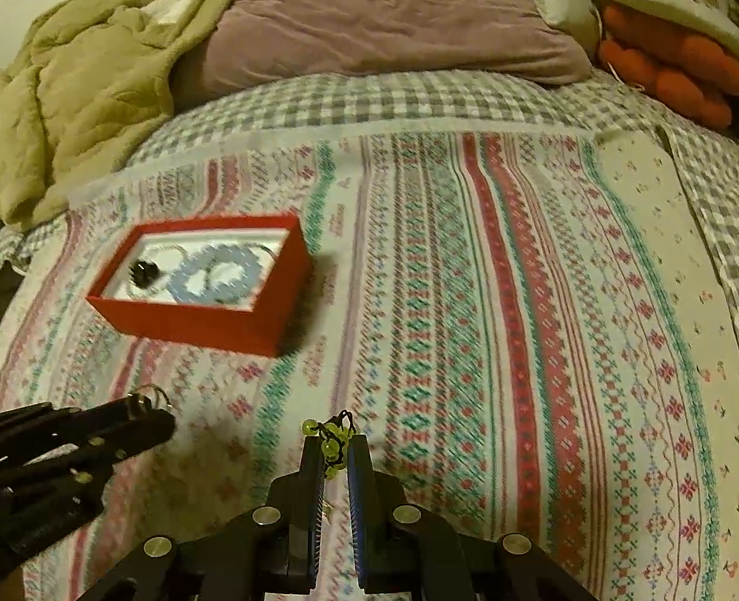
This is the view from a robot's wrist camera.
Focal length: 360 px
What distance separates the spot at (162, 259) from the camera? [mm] Approximately 281mm
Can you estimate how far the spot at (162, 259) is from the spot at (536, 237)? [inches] Approximately 13.0in
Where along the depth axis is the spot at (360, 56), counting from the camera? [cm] Approximately 52.5cm
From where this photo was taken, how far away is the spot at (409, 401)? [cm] Approximately 20.8cm
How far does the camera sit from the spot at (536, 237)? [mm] Approximately 285mm
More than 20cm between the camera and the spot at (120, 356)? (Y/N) Y
